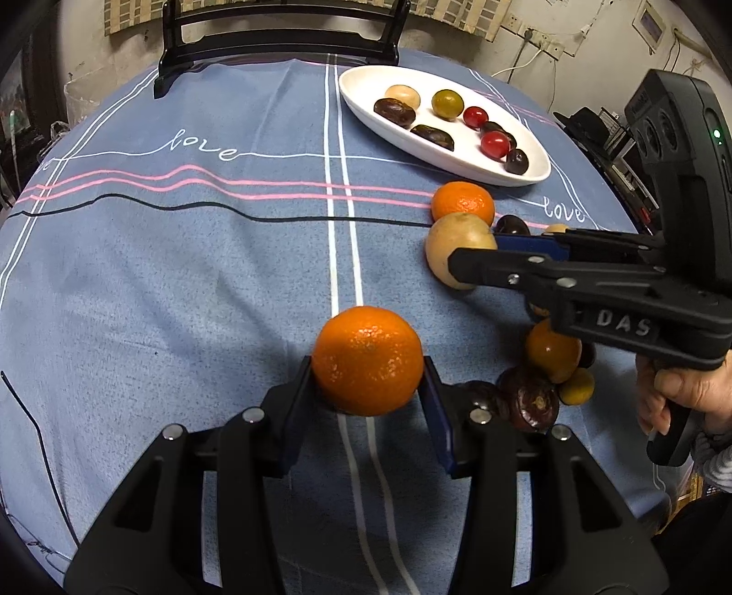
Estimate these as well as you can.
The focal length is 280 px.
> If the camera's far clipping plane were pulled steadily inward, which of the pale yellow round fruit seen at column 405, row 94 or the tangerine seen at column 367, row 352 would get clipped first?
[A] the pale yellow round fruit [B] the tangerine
A
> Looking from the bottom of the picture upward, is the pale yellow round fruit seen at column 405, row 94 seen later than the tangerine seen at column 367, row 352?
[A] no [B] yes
B
